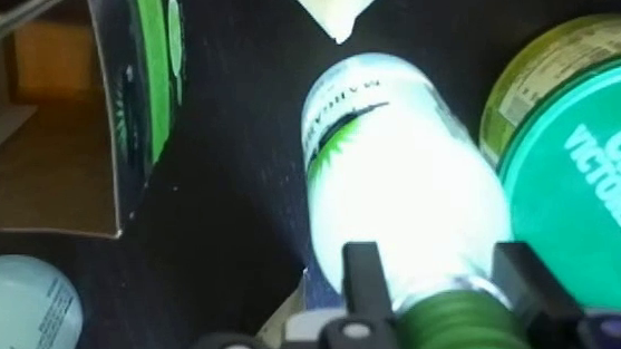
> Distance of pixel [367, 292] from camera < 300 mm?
yes
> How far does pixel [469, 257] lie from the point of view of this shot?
~173 mm
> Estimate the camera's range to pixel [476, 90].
~298 mm
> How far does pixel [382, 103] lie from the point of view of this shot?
~220 mm
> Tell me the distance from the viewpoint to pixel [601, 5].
~290 mm
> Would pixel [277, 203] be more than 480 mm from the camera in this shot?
no
